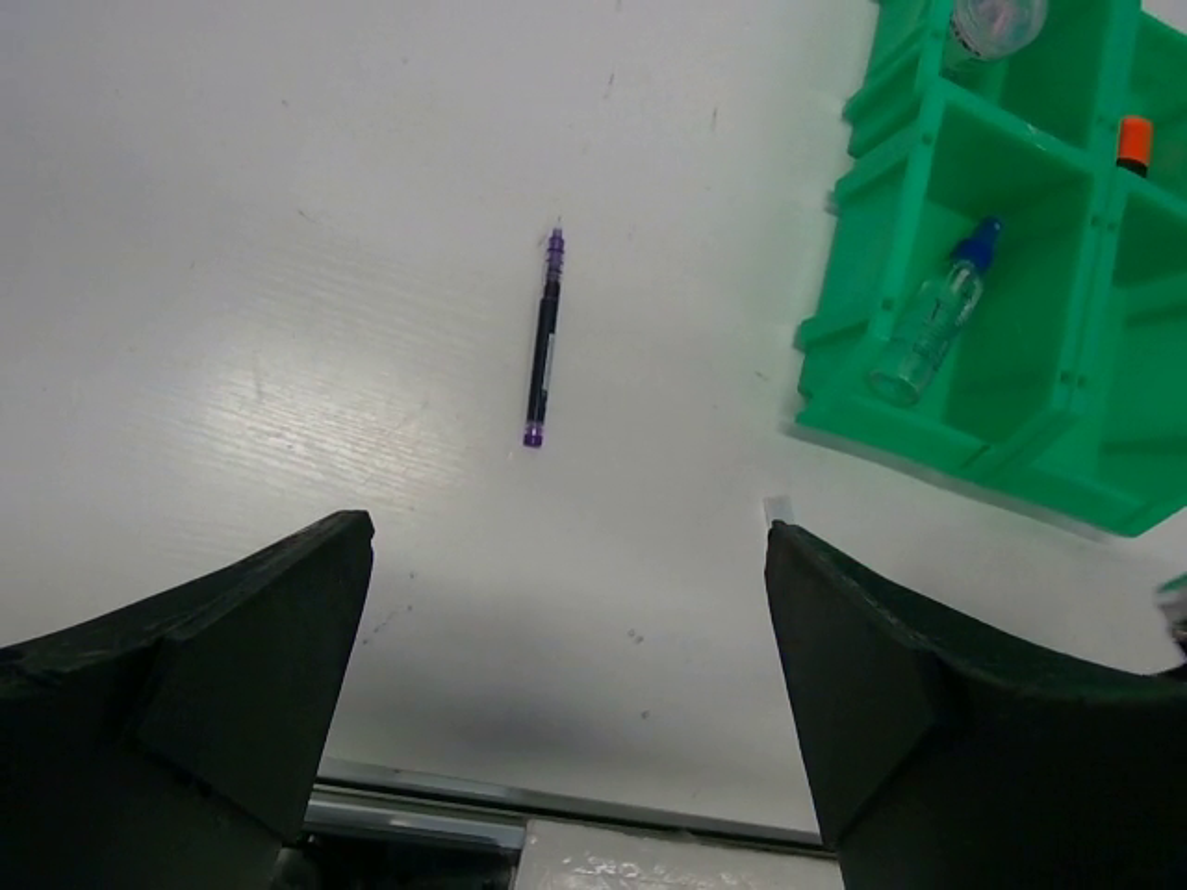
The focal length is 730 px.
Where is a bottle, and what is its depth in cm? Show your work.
Pixel: (946, 301)
Opposite edges: (916, 294), (965, 323)
Apparent size = √((965 - 916)² + (323 - 294)²) = 57 px
Physical size ≈ 3.3 cm
Depth = focal length · physical size / apparent size = 730 · 3.3 / 57 = 42.3 cm
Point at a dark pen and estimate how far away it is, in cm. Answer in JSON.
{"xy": [549, 305], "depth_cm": 37.6}
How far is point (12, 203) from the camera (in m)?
0.32
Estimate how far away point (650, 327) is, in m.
0.40
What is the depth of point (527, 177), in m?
0.39
